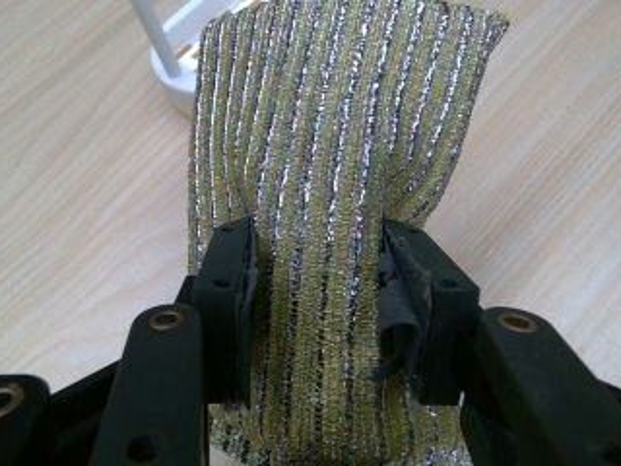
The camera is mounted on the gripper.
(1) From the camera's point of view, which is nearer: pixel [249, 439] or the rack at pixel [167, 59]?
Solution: pixel [249, 439]
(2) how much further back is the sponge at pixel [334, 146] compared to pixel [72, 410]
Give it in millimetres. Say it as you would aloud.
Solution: thirty-three millimetres
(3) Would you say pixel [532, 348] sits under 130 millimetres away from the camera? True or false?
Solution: true
